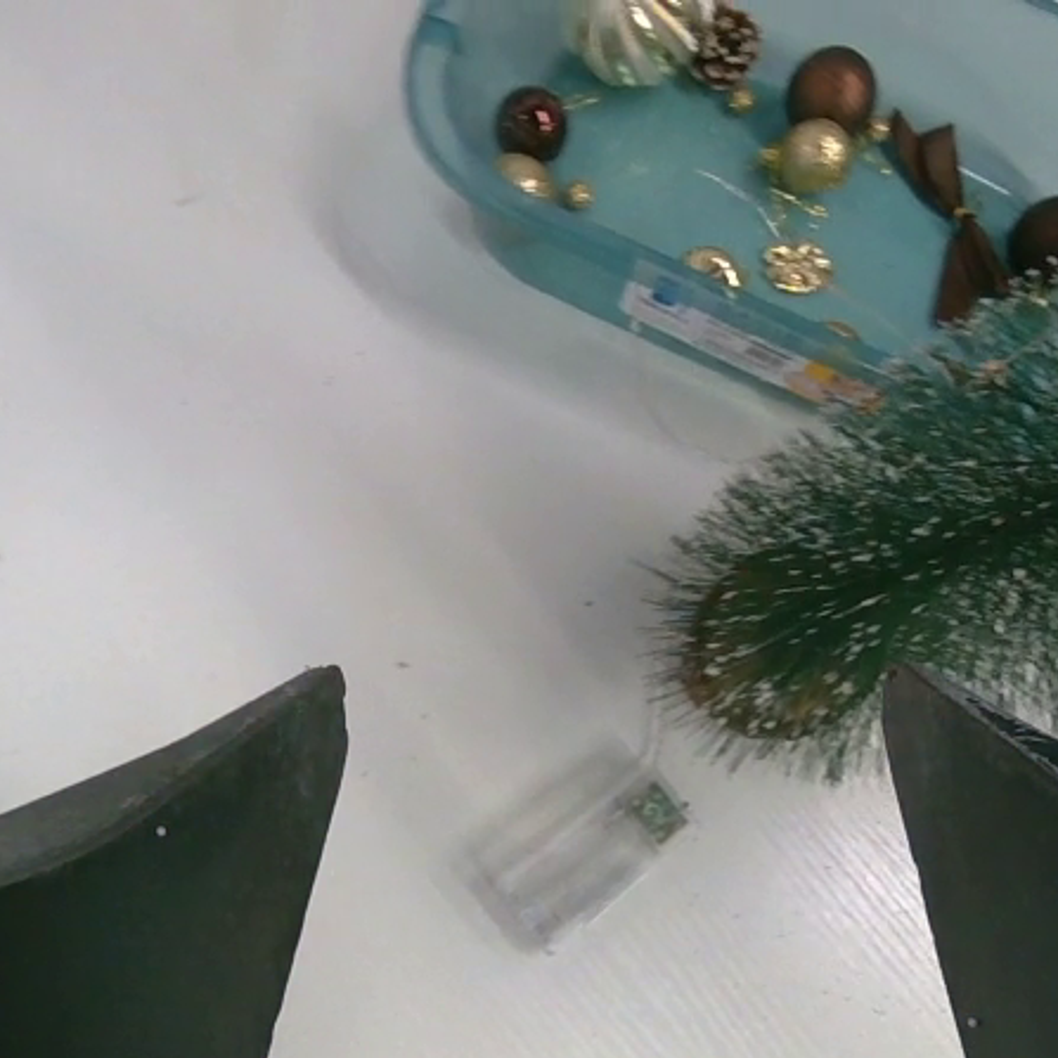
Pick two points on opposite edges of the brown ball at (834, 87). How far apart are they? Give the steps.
Real size ≈ 4.4 cm
Edge pixels: (791, 80), (875, 94)
Size in pixels = √((875 − 791)² + (94 − 80)²) = 85 px
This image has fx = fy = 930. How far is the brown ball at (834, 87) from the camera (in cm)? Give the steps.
Distance from the camera = focal length × real size ÷ size in pixels = 930 × 4.4 ÷ 85 = 48.1 cm
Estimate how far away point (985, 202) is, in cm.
51.5
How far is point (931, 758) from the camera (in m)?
0.127
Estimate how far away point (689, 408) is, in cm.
43.9
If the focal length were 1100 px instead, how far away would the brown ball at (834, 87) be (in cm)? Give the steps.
Distance from the camera = focal length × real size ÷ size in pixels = 1100 × 4.4 ÷ 85 = 56.9 cm
